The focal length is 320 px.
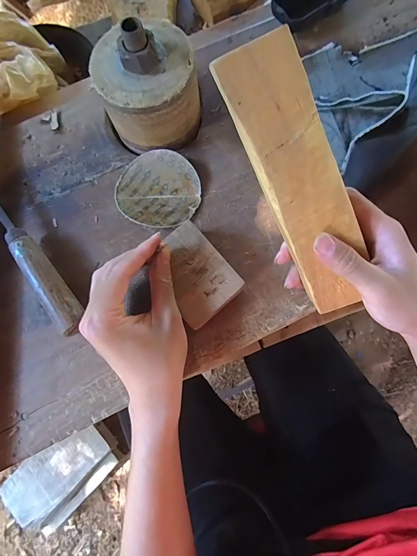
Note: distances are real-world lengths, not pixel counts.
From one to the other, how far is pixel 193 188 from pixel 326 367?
1.103 ft

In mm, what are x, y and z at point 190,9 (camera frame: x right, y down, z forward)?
(-30, -441, 519)

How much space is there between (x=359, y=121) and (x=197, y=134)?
0.595ft

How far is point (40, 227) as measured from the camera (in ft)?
1.131

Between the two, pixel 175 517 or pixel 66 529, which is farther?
pixel 66 529

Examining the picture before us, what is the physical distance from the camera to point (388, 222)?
0.257m

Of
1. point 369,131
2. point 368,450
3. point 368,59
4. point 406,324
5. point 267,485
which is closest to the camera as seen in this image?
point 406,324

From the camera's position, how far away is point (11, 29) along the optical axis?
429 millimetres

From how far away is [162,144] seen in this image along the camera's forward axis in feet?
1.137

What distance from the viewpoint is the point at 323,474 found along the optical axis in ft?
1.453

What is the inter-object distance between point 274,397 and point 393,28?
0.520 metres

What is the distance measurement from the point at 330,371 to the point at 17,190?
0.490 metres

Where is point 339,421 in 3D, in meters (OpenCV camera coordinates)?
(0.190, 0.208, 0.456)

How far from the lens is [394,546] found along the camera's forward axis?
32.7 cm

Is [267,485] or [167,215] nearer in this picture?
[167,215]

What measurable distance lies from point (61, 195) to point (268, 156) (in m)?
0.246

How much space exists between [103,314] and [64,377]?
0.123 m

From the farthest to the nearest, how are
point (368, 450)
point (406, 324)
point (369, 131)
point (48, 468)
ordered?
point (48, 468) > point (368, 450) > point (369, 131) > point (406, 324)

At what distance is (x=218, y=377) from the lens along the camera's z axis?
1.023 metres

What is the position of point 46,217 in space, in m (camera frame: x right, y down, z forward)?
(-0.178, -0.066, 0.348)

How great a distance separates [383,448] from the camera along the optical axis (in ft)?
1.411

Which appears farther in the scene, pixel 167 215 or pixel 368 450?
pixel 368 450

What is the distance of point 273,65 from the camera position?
0.199m
